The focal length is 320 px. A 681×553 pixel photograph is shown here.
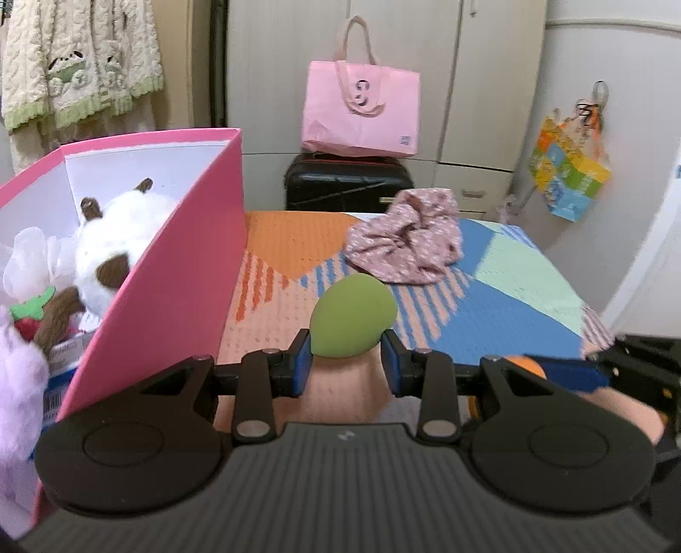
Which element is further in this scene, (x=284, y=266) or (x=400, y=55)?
(x=400, y=55)

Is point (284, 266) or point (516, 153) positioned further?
point (516, 153)

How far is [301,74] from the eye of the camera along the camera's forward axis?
0.80 metres

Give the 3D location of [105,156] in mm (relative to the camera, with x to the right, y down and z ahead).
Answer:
(-217, -98, 218)

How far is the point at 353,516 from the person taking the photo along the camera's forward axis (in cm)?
3.9

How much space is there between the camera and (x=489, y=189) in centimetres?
109.3

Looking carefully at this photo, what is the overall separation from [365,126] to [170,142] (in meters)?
0.66

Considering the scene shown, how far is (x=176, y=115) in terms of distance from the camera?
2.988 ft

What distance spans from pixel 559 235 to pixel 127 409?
41.92 inches

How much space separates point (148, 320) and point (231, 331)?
0.377 ft

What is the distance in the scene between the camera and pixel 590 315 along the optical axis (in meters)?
0.25

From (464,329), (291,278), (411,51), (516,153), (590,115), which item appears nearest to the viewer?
(464,329)

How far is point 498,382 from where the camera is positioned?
76mm

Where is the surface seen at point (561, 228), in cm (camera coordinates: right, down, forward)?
(67.2, -10.8, 81.3)

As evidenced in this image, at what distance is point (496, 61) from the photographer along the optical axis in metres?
0.79

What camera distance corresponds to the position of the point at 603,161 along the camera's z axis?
1.943 ft

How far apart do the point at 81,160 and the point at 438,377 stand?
1.094 ft

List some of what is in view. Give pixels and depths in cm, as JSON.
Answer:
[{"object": "pink box", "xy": [179, 272], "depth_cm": 12.3}, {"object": "black suitcase", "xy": [349, 183], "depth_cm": 80.0}, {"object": "green egg-shaped sponge", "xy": [352, 316], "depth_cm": 14.8}, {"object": "floral scrunchie", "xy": [407, 236], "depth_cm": 27.3}, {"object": "patterned mat", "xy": [502, 306], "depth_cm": 24.8}, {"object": "pink tote bag", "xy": [361, 111], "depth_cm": 77.7}]
